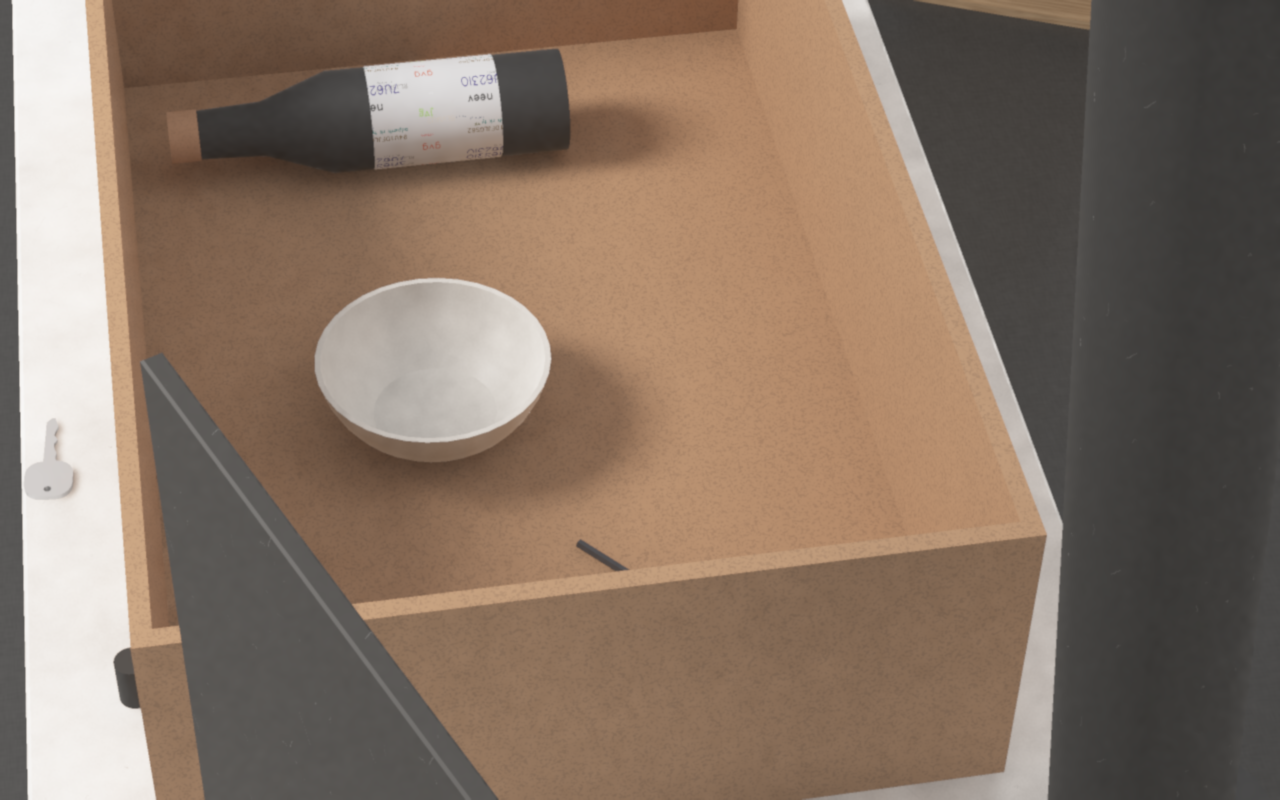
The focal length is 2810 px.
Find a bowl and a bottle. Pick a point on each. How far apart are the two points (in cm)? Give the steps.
Bowl: pixel (433, 368), depth ≈ 153.5 cm
Bottle: pixel (392, 115), depth ≈ 161.8 cm
Difference in the image plane ≈ 15.0 cm
Depth difference = 161.8 − 153.5 = 8.3 cm
Distance = √(difference in the image plane² + depth difference²) = √(15.0² + 8.3²) = 17.1 cm
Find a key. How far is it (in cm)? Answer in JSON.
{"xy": [49, 471], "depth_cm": 148.1}
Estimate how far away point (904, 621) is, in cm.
126.1
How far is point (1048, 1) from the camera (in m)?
3.169
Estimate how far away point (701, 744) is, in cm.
129.8
